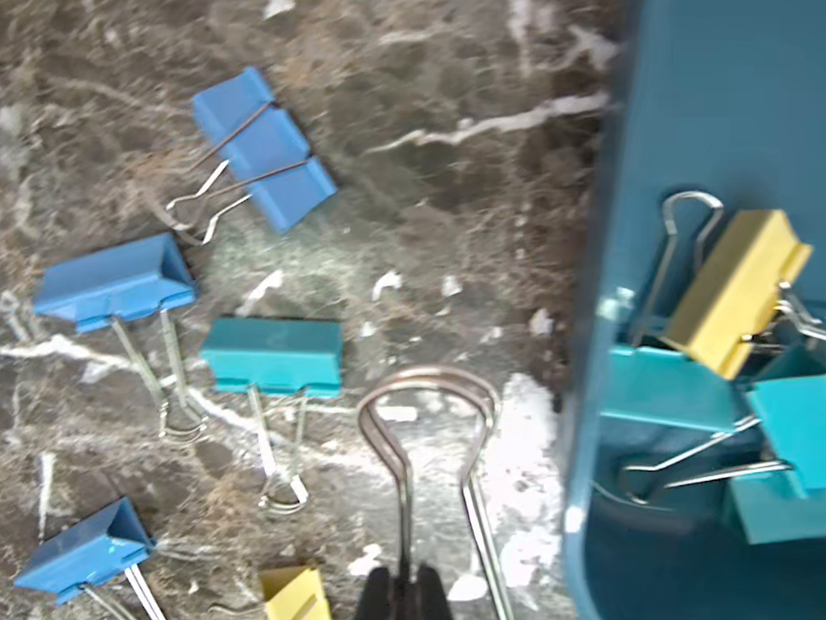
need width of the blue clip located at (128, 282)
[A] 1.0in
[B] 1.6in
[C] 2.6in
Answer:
A
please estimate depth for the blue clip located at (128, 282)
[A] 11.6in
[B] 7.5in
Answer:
B
